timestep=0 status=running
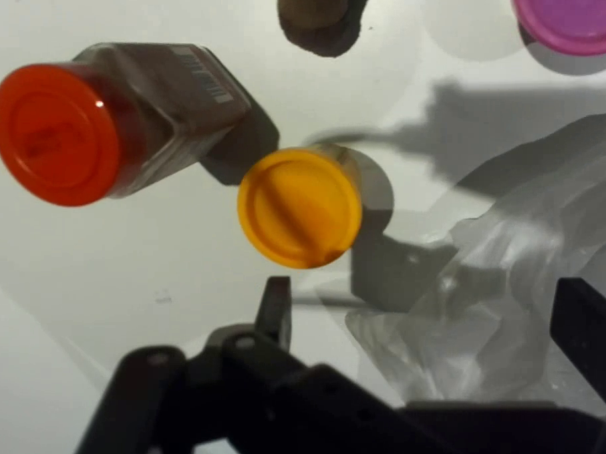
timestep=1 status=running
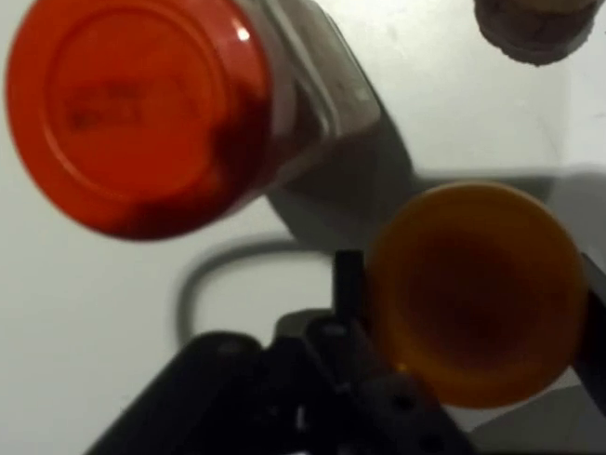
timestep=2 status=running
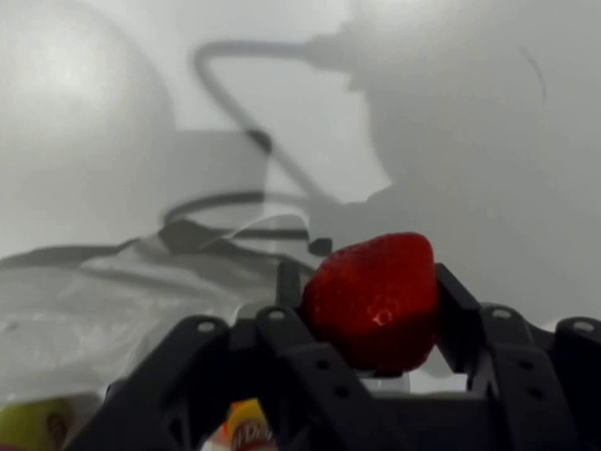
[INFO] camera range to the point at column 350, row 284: 13 cm
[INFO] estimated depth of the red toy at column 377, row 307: 13 cm
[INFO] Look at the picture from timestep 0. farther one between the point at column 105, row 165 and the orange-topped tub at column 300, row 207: The orange-topped tub at column 300, row 207
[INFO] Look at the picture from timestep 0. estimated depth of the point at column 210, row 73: 22 cm
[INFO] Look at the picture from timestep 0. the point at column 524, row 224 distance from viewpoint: 19 cm
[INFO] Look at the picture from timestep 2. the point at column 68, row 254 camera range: 24 cm
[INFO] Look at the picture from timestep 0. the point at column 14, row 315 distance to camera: 33 cm
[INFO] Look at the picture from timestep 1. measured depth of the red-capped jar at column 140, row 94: 10 cm
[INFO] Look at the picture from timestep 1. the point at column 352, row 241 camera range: 21 cm
